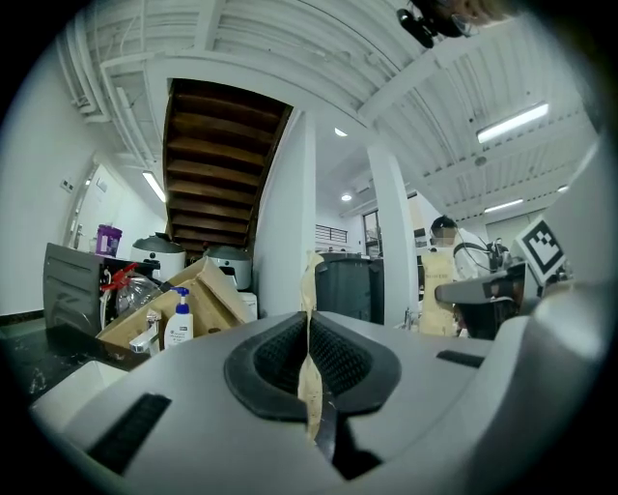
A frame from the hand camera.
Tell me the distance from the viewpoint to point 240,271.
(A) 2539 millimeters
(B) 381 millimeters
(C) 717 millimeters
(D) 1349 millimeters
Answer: D
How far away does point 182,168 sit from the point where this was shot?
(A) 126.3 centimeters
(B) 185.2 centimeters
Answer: A
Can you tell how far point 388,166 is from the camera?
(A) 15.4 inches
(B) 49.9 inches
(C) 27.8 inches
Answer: B
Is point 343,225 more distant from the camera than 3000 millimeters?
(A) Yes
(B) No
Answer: A
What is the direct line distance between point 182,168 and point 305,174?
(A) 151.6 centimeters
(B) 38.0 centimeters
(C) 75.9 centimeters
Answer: A
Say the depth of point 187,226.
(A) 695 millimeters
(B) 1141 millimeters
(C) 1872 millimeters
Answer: C
